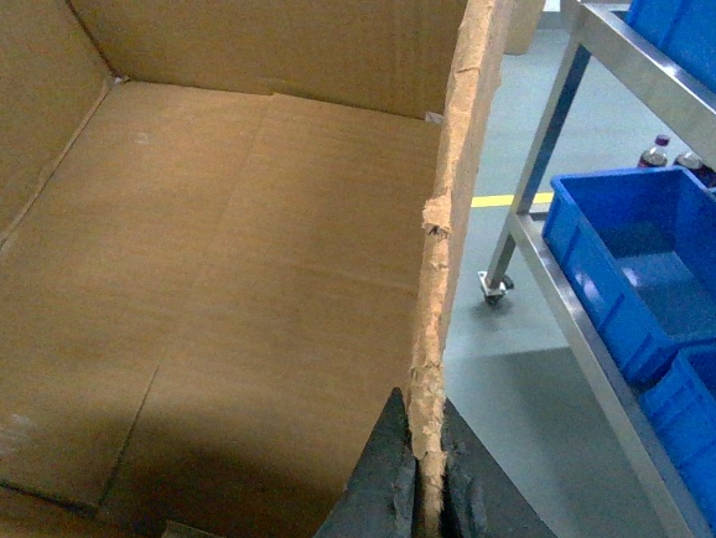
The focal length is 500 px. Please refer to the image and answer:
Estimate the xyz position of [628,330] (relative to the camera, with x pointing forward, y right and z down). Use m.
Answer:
(0.914, 0.507, 0.115)

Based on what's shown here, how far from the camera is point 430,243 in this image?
0.290 feet

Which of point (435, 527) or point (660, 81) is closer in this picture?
point (435, 527)

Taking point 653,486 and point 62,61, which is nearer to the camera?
point 62,61

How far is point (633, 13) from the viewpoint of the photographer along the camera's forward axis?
2.704 ft

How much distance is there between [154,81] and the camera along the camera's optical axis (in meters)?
0.393

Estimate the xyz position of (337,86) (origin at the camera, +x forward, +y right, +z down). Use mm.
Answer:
(349, -14, -126)

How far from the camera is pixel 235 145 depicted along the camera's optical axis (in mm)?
357

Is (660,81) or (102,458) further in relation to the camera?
(660,81)

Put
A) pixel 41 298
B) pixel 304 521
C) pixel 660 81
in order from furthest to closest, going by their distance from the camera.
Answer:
pixel 660 81 → pixel 41 298 → pixel 304 521

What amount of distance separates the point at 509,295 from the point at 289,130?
4.396 feet

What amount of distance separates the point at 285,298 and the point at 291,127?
5.24 inches

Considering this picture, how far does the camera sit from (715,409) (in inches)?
29.09

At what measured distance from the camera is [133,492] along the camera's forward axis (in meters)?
0.248

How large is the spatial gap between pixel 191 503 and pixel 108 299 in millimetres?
134

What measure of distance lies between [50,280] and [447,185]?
12.01 inches

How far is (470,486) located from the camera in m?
0.069

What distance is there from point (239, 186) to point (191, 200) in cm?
3.4

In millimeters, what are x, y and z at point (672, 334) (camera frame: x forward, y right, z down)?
(1033, 668, 138)

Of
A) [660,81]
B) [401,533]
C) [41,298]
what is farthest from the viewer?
[660,81]

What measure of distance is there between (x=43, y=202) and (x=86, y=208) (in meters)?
0.030

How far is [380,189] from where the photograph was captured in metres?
0.329

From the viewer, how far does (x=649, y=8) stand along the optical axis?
791 millimetres
